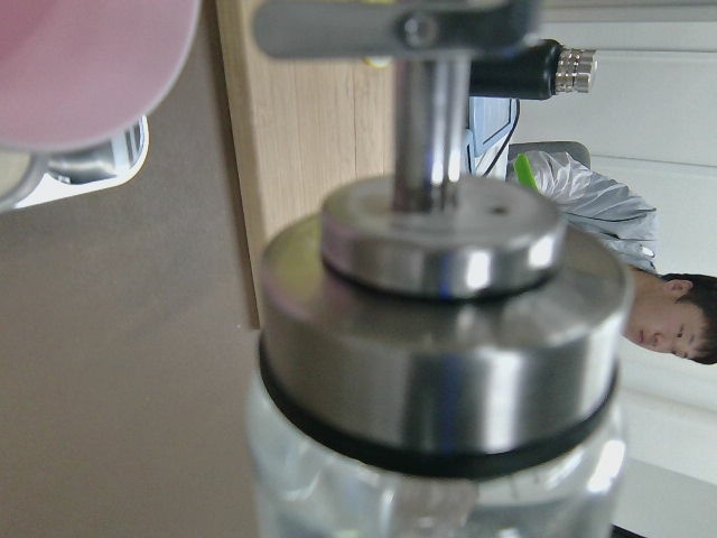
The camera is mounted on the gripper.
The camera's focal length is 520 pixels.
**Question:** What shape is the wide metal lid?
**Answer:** The wide metal lid is round, like a short cylinder.

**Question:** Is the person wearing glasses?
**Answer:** No, the person isn't wearing glasses.

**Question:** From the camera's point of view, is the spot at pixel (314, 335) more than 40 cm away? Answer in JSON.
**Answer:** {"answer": false}

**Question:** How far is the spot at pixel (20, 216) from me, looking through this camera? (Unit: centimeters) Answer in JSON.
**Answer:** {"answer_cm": 20.7}

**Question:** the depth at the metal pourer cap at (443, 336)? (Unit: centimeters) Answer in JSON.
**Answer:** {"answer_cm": 16.9}

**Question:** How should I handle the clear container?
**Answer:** Grip it firmly around its body and keep it upright so that nothing inside spills.

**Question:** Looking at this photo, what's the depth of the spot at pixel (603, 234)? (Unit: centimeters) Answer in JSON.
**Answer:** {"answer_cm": 127.1}

